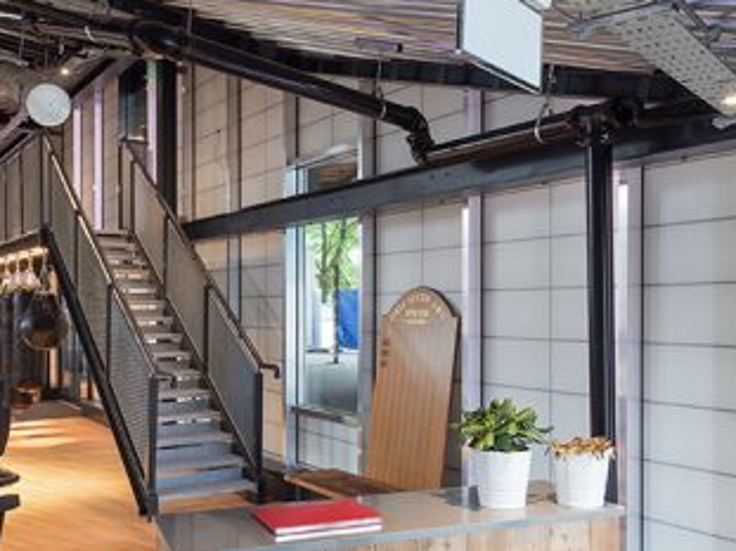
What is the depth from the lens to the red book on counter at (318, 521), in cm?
233.8
